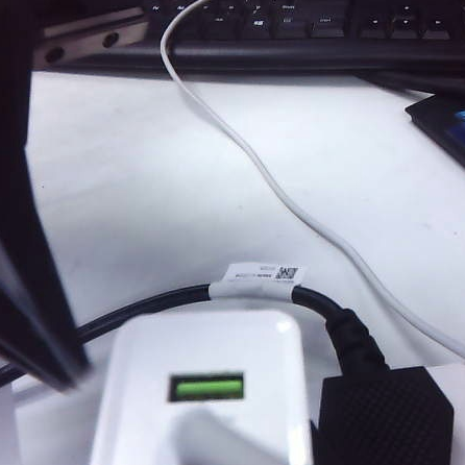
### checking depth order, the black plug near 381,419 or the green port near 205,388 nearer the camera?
green port

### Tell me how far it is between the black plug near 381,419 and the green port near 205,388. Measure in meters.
0.06

